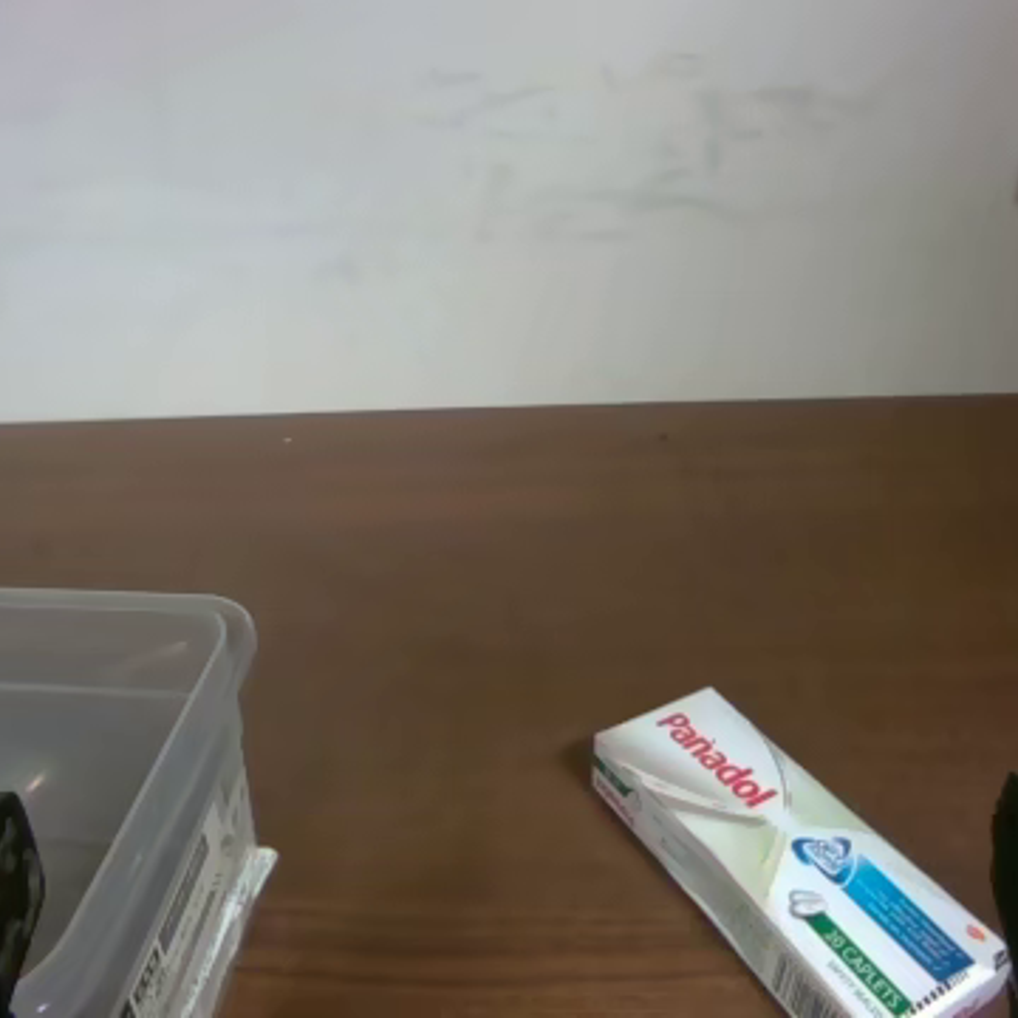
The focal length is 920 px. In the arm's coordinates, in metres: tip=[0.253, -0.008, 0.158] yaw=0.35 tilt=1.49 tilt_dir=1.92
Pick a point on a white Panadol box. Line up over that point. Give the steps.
White Panadol box: at (798, 866)
Spot straight below the gripper: below the picture
Error right in the picture ≈ 0.085 m
Error up in the picture ≈ 0.110 m
Picture right, in the arm's axes = (cos(yaw), sin(yaw)) = (cos(0.35), sin(0.35)) = (0.939, 0.343)
Picture up, in the arm's axes = (-sin(yaw), cos(yaw)) = (-0.343, 0.939)
Move = error right · picture right + error up · picture up = 0.085 · (0.939, 0.343) + 0.110 · (-0.343, 0.939) = (0.042, 0.132) m
New position = tip + move = (0.253, -0.008) + (0.042, 0.132) = (0.295, 0.124) m
Distance to move = √(0.042² + 0.132²) = 0.139 m
Lined up already (within 0.02 m)? 0.139 ≥ 0.02, so no
